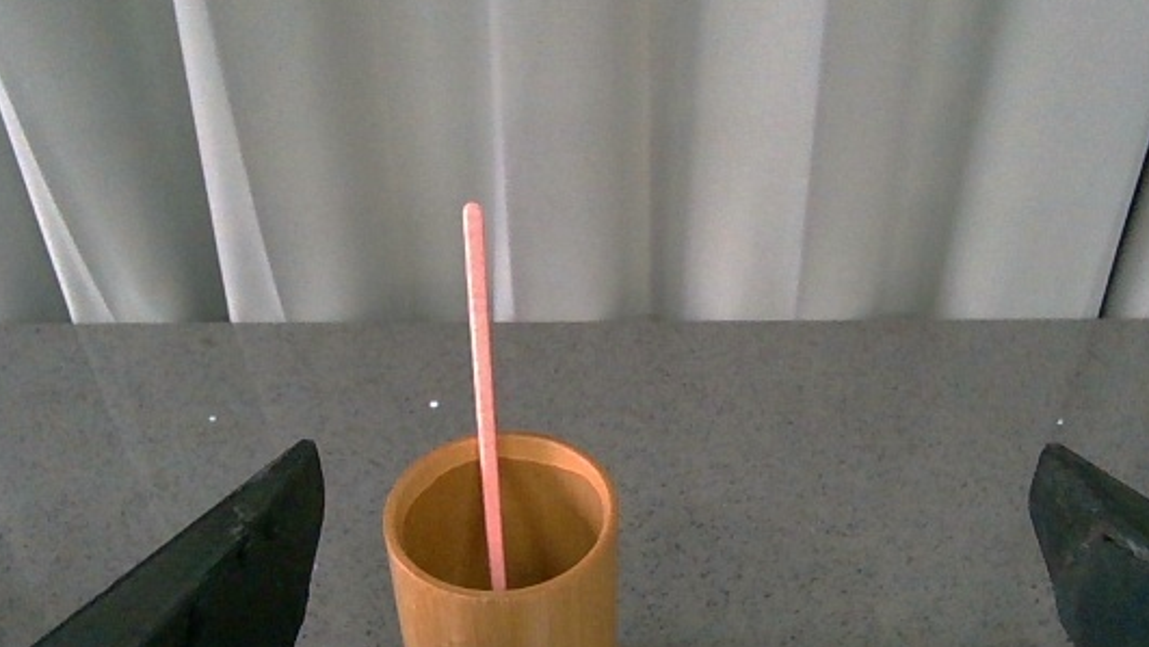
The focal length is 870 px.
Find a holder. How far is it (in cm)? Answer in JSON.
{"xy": [505, 611], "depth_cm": 27.0}
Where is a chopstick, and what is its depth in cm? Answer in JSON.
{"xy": [483, 394], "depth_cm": 32.6}
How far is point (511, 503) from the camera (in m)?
0.342
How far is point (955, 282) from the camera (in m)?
0.645
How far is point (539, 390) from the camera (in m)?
0.574
